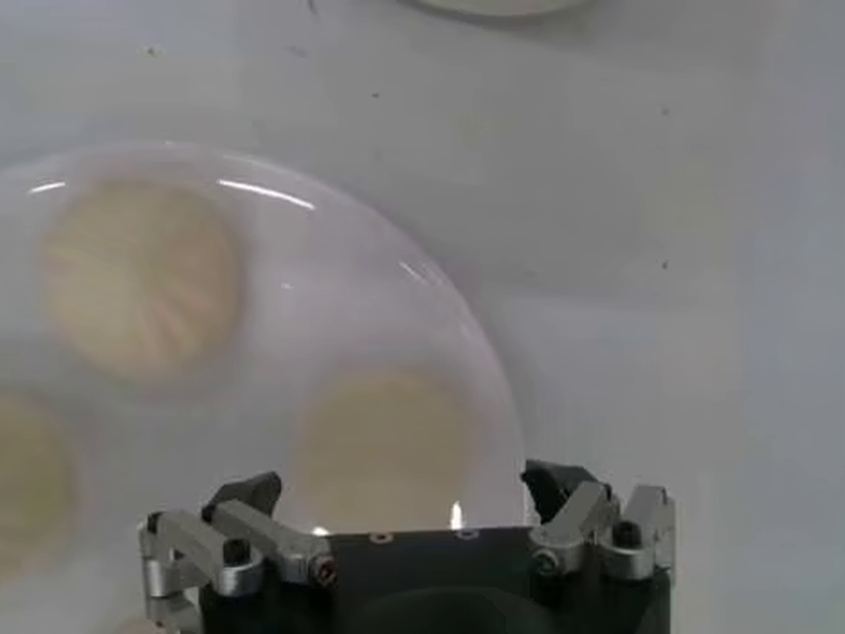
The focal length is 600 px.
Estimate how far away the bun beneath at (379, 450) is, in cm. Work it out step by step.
Physical size ≈ 8.1 cm
Edge pixels: (303, 450), (469, 450)
Size in the image = 469 - 303 = 166 px
Depth = focal length × physical size / size in the image = 600 × 8.1 / 166 = 29.3 cm
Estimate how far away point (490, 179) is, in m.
0.324
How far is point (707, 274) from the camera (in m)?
0.354
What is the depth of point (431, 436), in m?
0.292
